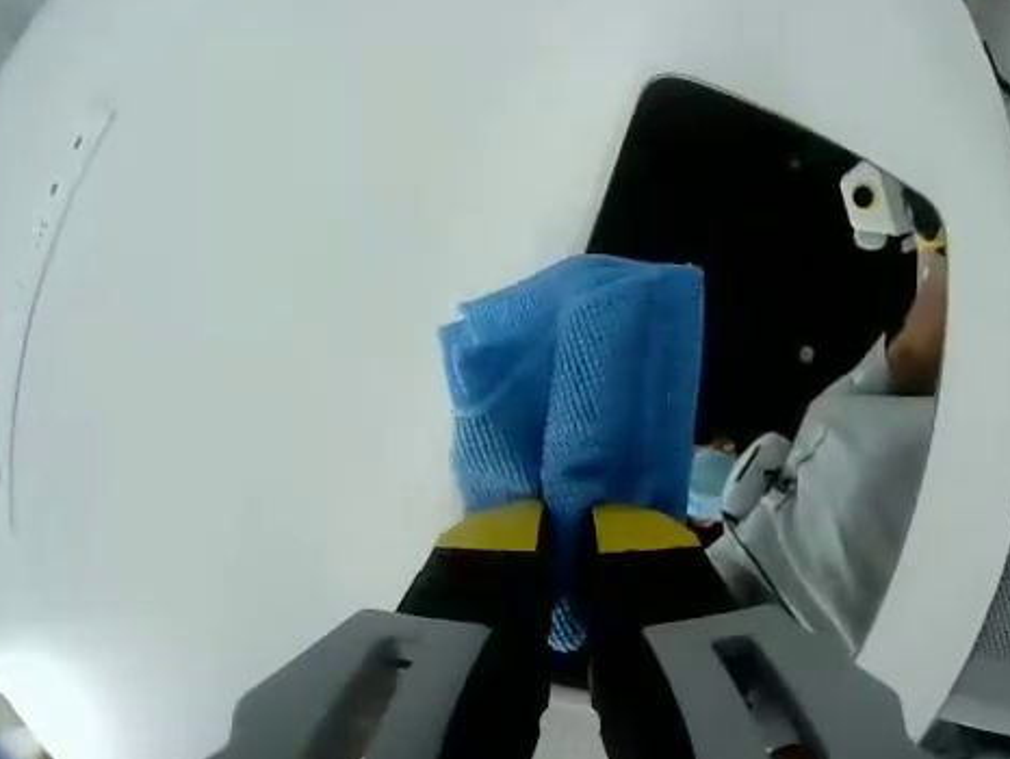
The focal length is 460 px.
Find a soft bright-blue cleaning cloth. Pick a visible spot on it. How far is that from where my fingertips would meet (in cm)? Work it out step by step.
Where the fingertips would meet: at (546, 492), depth ≈ 12.4 cm
Soft bright-blue cleaning cloth: at (571, 367), depth ≈ 11.5 cm
Ahead = object depth - fingertip depth = 11.5 - 12.4 = -0.9 cm
Right of the fingertips ≈ 0.6 cm
Down from the fingertips ≈ -3.7 cm
Straight-line distance = √(ahead² + right² + down²) = √((-0.9)² + 0.6² + (-3.7)²) = 3.9 cm
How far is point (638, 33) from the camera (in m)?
0.178
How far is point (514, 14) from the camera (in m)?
0.178
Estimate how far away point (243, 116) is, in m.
0.164
